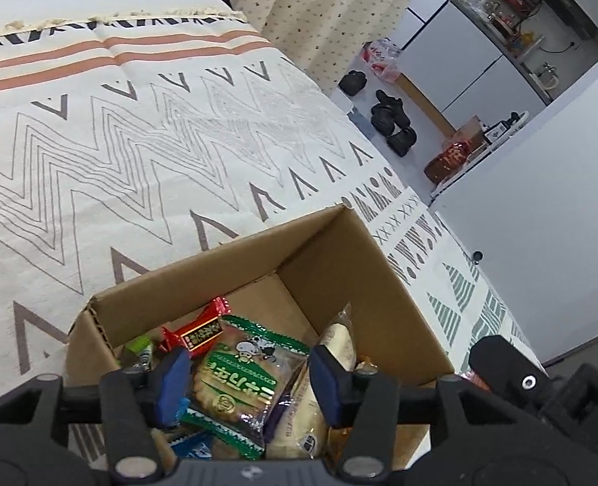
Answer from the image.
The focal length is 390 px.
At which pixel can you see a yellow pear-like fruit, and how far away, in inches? This image doesn't seem to have a yellow pear-like fruit in it.
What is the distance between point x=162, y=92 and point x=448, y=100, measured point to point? About 93.5 in apart.
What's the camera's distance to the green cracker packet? About 8.2 in from the camera.
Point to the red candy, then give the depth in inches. x=202, y=331, 9.0 in
